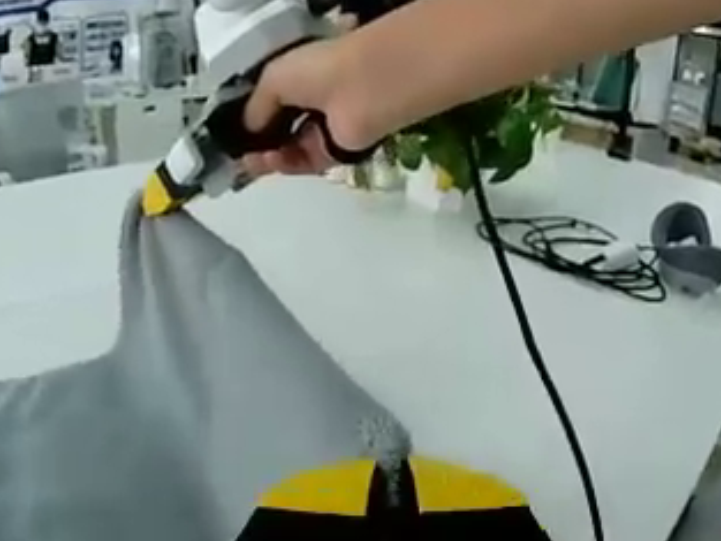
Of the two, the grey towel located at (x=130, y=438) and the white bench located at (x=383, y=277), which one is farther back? the white bench
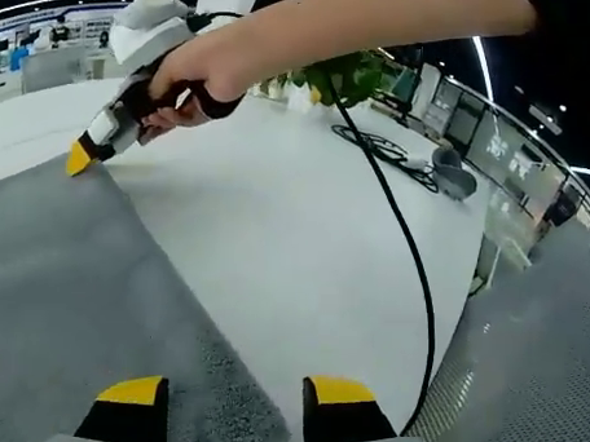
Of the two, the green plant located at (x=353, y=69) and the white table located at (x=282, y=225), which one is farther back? the green plant
